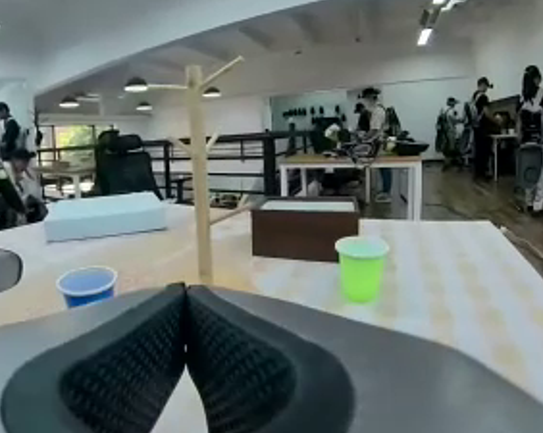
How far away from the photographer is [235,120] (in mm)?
5540

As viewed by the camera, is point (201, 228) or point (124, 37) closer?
point (201, 228)

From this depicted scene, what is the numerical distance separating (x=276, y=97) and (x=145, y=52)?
2.809 metres

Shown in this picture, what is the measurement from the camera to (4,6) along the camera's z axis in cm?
277.1

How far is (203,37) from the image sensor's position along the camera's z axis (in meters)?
2.933

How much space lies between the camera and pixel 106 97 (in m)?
5.015

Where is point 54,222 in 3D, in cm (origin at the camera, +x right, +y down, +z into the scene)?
(-53.8, 4.1, 61.5)

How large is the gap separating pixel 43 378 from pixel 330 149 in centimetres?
315.1

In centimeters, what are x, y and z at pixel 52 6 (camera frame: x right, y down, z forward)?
(-371.9, -362.9, 325.3)

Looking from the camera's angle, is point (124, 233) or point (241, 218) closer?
point (124, 233)

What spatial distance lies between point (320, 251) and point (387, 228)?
0.902ft

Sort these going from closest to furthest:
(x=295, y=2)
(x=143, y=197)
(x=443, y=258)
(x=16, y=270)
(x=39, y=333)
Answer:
(x=39, y=333)
(x=16, y=270)
(x=443, y=258)
(x=143, y=197)
(x=295, y=2)

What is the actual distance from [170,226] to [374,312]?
593 millimetres

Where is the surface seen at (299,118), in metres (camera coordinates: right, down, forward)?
(0.573, -1.793, 5.346)

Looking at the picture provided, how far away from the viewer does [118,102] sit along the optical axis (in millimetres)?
5127

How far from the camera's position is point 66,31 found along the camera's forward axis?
333.6cm

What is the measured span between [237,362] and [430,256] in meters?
0.597

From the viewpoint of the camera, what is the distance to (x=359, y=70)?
524.6 centimetres

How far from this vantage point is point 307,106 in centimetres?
524.8

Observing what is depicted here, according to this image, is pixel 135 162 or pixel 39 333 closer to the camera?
pixel 39 333

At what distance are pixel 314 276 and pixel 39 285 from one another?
19.94 inches

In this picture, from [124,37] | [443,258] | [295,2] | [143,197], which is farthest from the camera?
[124,37]

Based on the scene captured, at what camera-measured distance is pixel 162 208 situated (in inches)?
29.79
